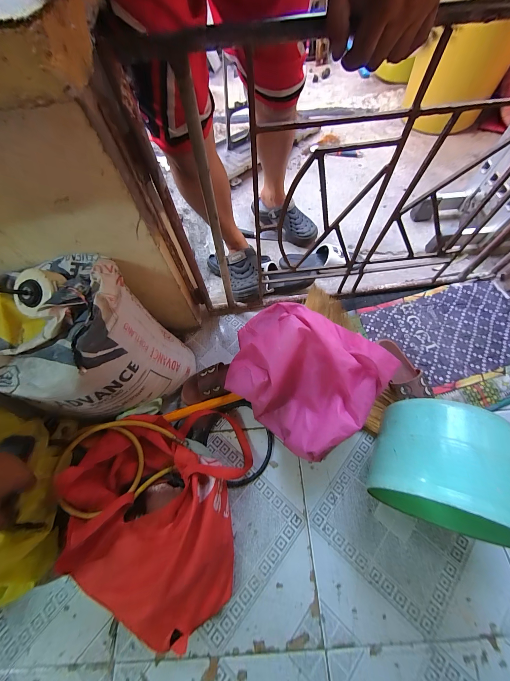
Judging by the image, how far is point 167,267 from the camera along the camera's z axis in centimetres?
54.8

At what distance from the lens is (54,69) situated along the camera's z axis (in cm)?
22.5

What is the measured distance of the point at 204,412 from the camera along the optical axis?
0.647 meters

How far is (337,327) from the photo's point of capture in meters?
0.598

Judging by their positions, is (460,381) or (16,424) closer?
(16,424)

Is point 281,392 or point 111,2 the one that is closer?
point 111,2

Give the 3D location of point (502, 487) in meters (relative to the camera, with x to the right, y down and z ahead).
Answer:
(0.375, 0.223, 0.385)

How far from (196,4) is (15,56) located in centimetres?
33.6

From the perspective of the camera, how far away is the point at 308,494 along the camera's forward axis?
0.602 meters

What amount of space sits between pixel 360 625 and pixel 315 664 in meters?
0.108

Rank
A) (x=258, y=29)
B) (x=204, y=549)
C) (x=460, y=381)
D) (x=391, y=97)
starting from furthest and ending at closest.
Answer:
1. (x=391, y=97)
2. (x=460, y=381)
3. (x=204, y=549)
4. (x=258, y=29)

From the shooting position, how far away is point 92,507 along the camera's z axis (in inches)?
19.62

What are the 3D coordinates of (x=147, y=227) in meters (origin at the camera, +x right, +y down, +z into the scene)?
(-0.192, -0.201, 0.455)

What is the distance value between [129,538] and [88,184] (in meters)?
0.596

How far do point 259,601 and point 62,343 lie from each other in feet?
2.071

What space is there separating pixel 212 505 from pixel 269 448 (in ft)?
0.594

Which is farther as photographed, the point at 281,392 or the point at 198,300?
the point at 198,300

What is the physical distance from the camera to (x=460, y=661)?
18.14 inches

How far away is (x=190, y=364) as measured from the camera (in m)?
0.705

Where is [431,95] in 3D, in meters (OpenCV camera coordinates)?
(0.821, -1.135, 1.180)

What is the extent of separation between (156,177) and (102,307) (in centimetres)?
23.8

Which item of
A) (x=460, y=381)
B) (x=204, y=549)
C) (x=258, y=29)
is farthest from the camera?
(x=460, y=381)

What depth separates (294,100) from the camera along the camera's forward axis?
1.855ft
